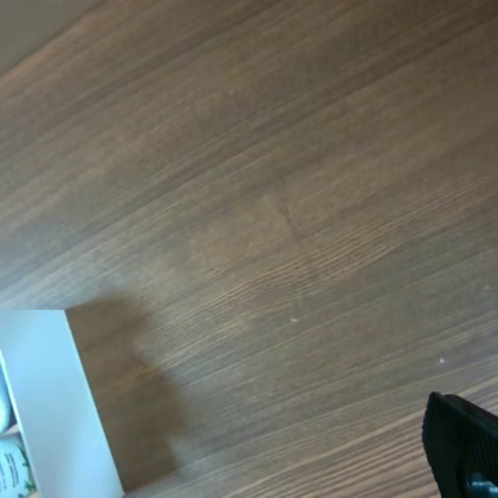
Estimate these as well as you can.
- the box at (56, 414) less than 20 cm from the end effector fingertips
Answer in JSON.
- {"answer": false}
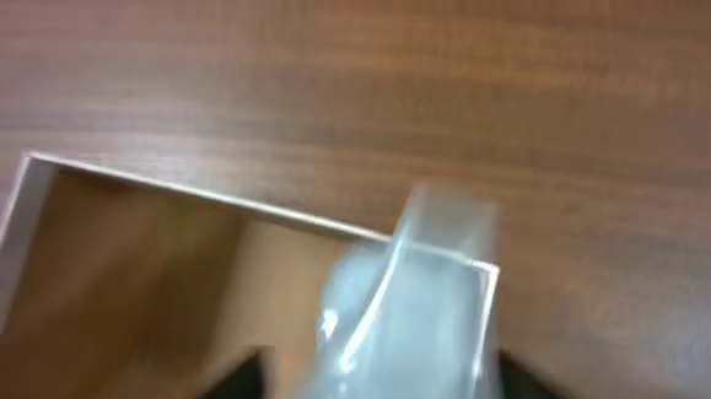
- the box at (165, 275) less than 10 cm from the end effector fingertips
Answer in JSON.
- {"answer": false}
